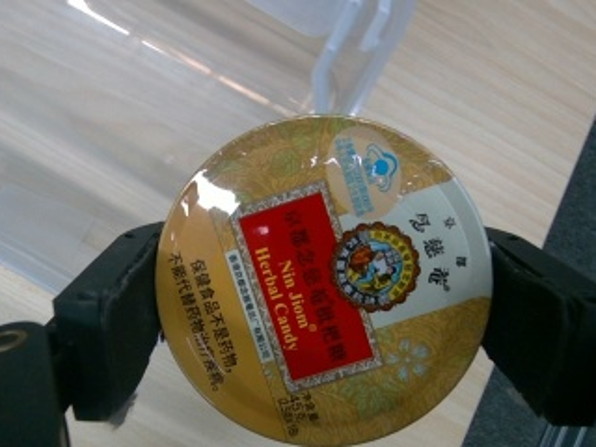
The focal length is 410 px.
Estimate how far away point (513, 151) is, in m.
0.271
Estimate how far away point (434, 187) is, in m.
0.079
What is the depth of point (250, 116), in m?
0.257
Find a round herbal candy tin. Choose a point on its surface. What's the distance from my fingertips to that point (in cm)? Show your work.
Where the fingertips would meet: at (310, 246), depth ≈ 11.2 cm
Round herbal candy tin: at (325, 261), depth ≈ 7.8 cm
Ahead = object depth − fingertip depth = 7.8 − 11.2 = -3.4 cm
Right of the fingertips ≈ 0.0 cm
Down from the fingertips ≈ 0.1 cm
Total distance = √(ahead² + right² + down²) = √((-3.4)² + 0.0² + 0.1²) = 3.4 cm
